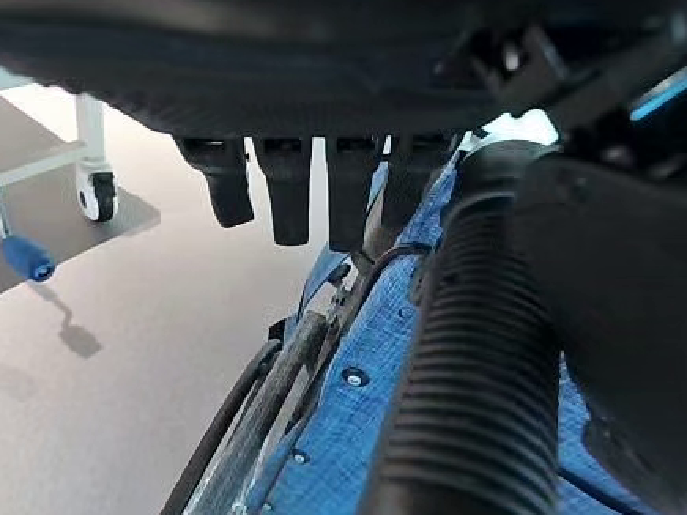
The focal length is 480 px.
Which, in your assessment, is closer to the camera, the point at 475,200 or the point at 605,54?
the point at 605,54

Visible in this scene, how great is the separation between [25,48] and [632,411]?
9.4 centimetres

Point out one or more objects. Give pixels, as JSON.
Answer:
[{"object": "blue crank handle", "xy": [11, 240]}]

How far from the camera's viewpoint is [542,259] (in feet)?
0.236

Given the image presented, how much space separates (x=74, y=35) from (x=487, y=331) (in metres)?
0.064

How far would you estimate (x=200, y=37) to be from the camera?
55 millimetres

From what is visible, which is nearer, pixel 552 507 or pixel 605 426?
pixel 552 507

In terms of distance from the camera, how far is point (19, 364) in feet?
2.071

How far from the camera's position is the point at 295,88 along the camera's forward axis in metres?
0.065

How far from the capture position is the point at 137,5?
52 mm

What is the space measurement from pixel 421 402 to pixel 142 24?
5.6 centimetres

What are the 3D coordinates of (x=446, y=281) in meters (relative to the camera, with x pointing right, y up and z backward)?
(0.017, -0.004, -0.081)

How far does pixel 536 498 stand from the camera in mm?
56

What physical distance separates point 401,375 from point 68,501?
2.122 feet

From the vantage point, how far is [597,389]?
7.6cm

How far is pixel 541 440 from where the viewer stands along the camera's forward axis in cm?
6.2

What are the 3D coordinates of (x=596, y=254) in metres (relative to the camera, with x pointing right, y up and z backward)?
(0.033, 0.000, -0.063)
